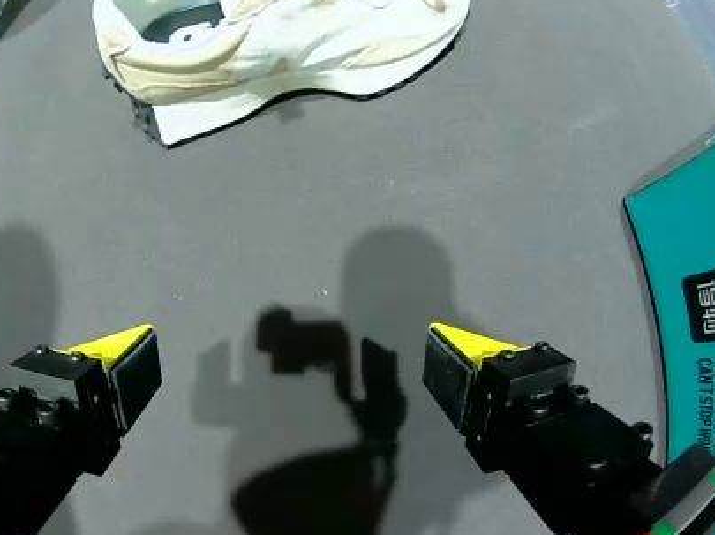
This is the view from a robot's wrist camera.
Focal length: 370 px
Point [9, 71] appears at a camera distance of 0.24 metres.
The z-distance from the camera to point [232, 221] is 0.24 metres.
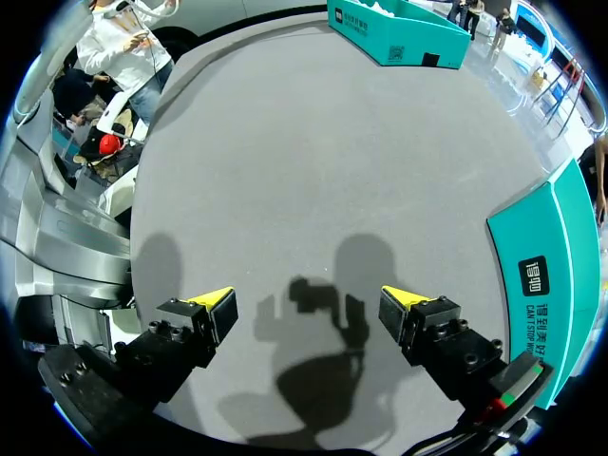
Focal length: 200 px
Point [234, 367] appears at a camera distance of 0.20 metres.
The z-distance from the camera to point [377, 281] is 0.22 metres.
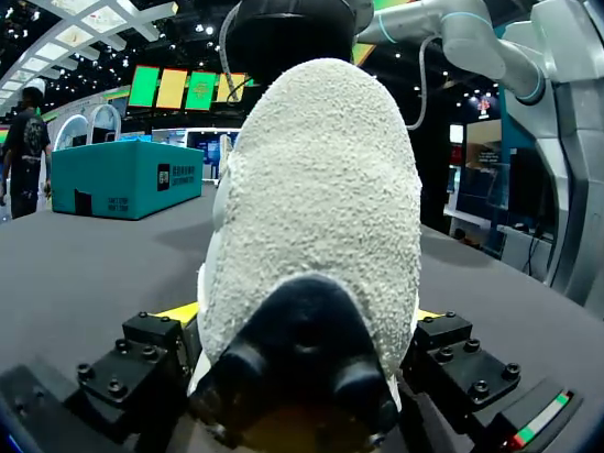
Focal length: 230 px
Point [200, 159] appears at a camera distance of 0.63 metres.
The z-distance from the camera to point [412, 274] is 0.06 metres.
